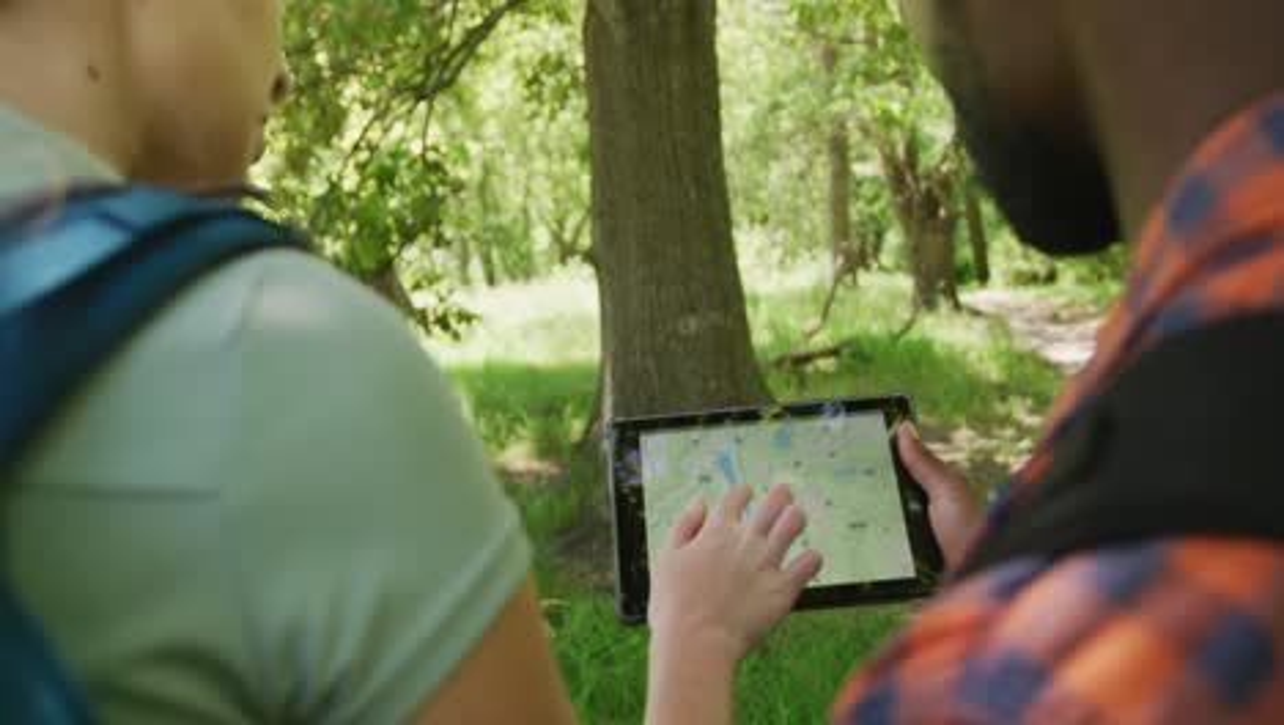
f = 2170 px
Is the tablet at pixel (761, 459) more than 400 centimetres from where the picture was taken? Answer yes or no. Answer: No
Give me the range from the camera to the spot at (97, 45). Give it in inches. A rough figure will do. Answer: 55 inches
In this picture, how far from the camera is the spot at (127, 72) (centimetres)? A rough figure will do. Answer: 141 centimetres
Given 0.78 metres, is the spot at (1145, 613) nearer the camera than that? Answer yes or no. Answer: No
